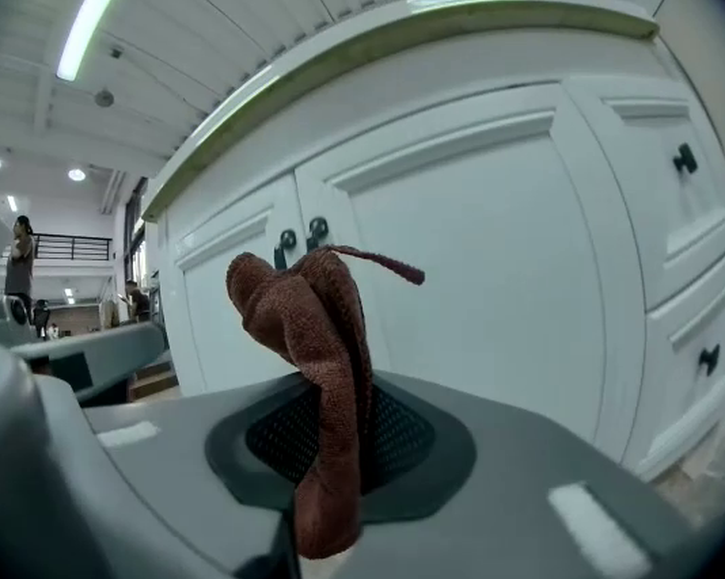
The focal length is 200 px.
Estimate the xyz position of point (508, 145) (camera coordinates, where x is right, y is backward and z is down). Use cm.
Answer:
(12.3, -12.6, -11.5)

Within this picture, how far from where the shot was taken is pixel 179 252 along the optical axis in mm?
258

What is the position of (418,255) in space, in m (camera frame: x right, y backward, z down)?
(0.045, -0.158, -0.026)

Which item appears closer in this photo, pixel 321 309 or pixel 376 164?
pixel 321 309

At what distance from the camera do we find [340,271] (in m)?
0.083

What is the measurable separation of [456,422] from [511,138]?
0.202m

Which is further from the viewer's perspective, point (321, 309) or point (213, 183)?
point (213, 183)

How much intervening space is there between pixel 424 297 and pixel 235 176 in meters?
0.262

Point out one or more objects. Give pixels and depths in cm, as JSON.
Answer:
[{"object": "reddish-brown cloth", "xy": [317, 336], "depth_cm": 8.1}]

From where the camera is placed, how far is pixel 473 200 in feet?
0.465

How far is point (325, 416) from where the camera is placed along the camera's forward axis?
84mm

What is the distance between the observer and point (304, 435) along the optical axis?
0.257ft

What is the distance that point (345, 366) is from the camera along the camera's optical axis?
82 millimetres

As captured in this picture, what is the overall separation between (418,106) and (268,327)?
21.2 cm

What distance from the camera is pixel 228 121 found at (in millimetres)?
176

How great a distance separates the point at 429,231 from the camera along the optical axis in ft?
0.507

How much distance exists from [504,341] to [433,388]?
3.87 inches

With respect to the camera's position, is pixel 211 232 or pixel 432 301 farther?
pixel 211 232
